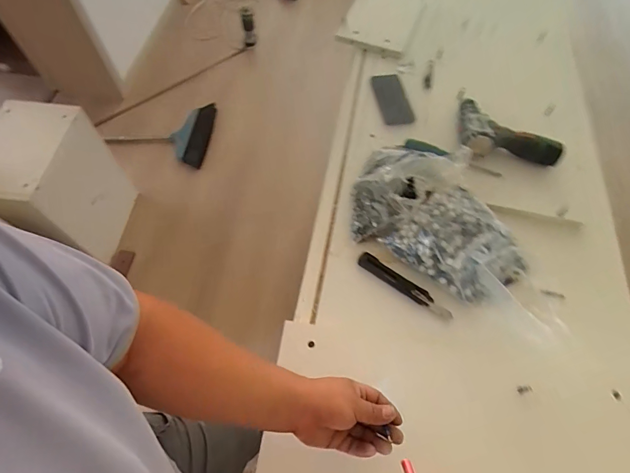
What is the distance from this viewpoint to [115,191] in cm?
146.2

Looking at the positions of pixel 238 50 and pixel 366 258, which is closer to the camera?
pixel 366 258

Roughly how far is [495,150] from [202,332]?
2.353 ft

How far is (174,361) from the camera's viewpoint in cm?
39.8

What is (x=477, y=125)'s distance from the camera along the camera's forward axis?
2.679 feet

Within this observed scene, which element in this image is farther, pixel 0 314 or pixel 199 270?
pixel 199 270

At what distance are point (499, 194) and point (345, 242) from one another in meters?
0.36

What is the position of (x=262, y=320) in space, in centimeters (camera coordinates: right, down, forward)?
(-30.0, 47.3, 214.3)

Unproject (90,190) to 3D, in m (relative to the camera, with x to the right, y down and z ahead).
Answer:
(-0.857, -0.177, 1.443)

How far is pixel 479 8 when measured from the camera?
1139 mm

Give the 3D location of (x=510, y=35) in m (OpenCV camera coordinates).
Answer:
(0.580, -0.595, 1.124)

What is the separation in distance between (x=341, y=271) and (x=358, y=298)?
6.6 cm

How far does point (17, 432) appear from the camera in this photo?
20.1 centimetres

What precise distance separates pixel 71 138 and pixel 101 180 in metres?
0.17

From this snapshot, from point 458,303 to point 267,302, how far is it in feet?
5.23

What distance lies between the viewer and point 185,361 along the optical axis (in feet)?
1.32

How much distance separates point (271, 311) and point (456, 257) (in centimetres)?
162.0

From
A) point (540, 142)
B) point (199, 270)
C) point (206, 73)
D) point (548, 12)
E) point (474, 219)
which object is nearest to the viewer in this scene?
point (474, 219)

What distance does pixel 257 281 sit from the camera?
217.6 centimetres

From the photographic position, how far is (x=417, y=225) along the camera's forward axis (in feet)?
2.31

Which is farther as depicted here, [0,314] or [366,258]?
[366,258]

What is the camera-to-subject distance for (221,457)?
64.0cm

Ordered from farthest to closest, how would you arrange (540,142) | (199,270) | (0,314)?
(199,270), (540,142), (0,314)
